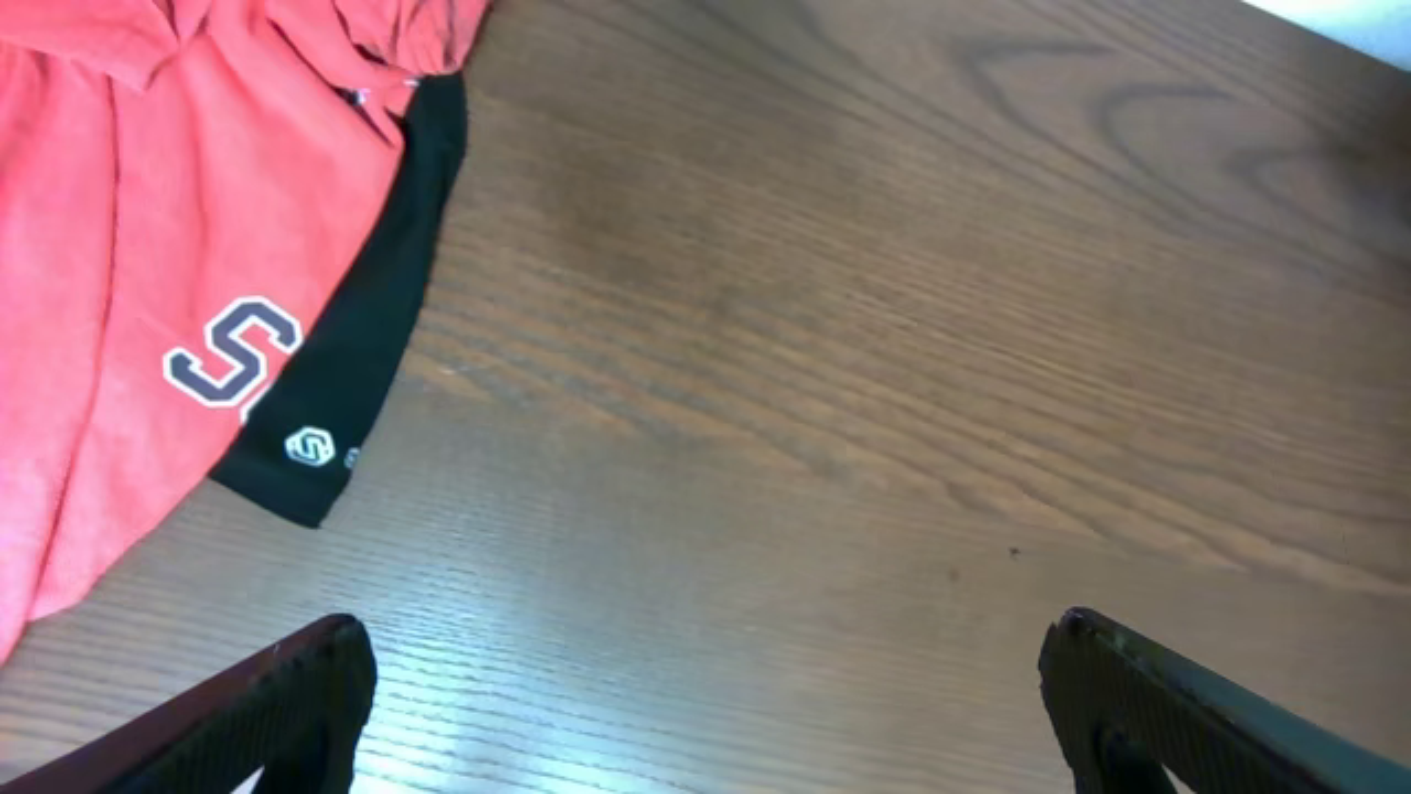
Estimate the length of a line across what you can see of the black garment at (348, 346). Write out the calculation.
Physical size ≈ 19.4 cm
Opposite edges: (263, 506), (467, 127)
Size in pixels = √((467 − 263)² + (506 − 127)²) = 430 px
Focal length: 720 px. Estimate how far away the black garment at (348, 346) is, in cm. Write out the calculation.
Distance from the camera = focal length × physical size / size in pixels = 720 × 19.4 / 430 = 32.5 cm
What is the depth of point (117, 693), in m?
0.299
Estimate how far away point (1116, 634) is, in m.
0.083
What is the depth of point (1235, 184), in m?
0.444
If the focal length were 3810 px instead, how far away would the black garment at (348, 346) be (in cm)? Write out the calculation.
Distance from the camera = focal length × physical size / size in pixels = 3810 × 19.4 / 430 = 171.9 cm
